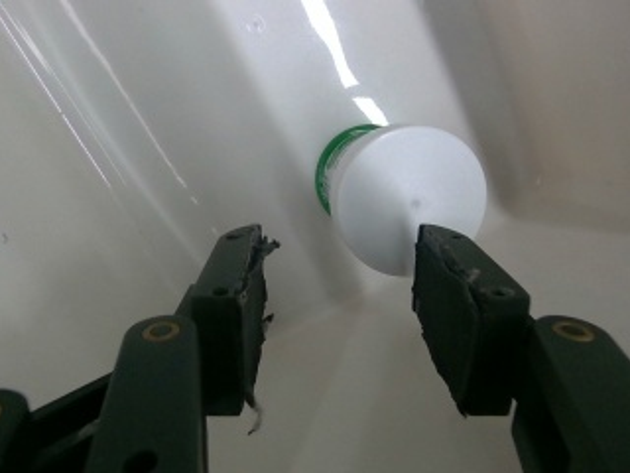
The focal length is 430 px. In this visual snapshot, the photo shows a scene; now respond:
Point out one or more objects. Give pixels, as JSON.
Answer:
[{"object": "green band", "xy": [323, 174]}]

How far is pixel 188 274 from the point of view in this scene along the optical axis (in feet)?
0.545

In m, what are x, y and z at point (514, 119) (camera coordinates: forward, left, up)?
(0.165, -0.077, 0.045)

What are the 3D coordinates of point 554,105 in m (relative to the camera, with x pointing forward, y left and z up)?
(0.161, -0.090, 0.049)

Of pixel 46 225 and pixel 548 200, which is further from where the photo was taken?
pixel 548 200

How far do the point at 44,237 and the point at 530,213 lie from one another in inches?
7.02

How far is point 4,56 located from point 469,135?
0.166 metres

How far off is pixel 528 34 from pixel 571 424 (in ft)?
0.482

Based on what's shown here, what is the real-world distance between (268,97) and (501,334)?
116 mm

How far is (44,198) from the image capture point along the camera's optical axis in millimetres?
144

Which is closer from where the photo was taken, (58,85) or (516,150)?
(58,85)

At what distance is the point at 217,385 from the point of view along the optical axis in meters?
0.078

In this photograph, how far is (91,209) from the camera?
0.154 m

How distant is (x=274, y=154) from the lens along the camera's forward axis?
15.9 centimetres

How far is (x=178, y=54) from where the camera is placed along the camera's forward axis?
0.486 feet

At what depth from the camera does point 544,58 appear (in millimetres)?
157

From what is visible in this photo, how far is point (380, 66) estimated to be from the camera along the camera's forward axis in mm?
156
